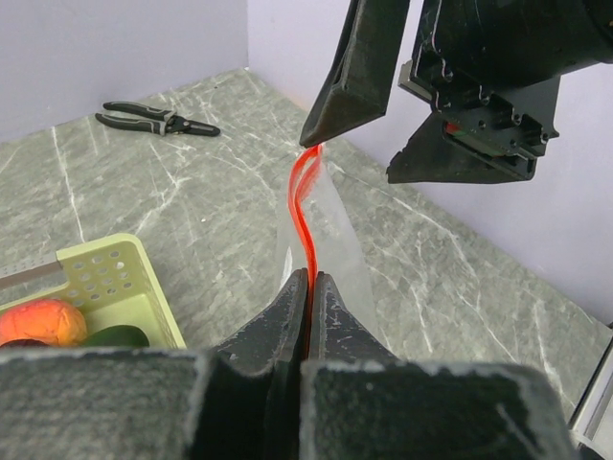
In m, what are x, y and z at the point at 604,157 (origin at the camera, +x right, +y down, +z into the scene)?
(0.307, -0.075, 0.404)

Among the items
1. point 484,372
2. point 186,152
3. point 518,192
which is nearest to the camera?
point 484,372

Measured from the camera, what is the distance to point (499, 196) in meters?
0.515

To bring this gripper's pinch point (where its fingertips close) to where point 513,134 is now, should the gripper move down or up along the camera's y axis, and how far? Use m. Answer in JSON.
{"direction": "up", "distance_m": 0.058}

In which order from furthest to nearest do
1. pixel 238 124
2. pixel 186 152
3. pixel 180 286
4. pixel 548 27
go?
pixel 238 124 → pixel 186 152 → pixel 180 286 → pixel 548 27

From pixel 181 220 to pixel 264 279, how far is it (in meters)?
0.131

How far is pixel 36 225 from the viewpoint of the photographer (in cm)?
48.0

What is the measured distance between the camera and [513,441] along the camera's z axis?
29 millimetres

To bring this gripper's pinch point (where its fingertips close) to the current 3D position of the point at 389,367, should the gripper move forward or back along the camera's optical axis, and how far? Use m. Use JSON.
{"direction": "back", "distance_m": 0.116}

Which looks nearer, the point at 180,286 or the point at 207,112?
the point at 180,286

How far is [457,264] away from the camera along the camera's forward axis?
1.658ft

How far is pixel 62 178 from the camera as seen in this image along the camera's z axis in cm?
53.3

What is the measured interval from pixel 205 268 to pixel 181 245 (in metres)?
0.044

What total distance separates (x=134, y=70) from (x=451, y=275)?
0.540 metres

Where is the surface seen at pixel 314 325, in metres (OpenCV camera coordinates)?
(0.002, 0.022, 0.094)

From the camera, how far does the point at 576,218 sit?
0.457 m

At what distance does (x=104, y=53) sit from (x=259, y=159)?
0.838ft

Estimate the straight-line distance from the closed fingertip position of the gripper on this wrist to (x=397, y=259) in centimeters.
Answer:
36.9

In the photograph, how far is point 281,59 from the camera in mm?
697

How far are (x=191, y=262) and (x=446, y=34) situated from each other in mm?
386

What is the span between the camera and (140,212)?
509 millimetres

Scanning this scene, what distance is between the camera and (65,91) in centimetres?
58.1

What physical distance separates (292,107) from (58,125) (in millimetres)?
342

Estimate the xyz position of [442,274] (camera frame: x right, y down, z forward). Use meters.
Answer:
(0.166, 0.054, 0.492)

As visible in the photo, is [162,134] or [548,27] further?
[162,134]

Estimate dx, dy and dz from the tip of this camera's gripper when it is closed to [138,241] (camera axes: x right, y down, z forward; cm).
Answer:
(-15.2, -0.8, 22.6)
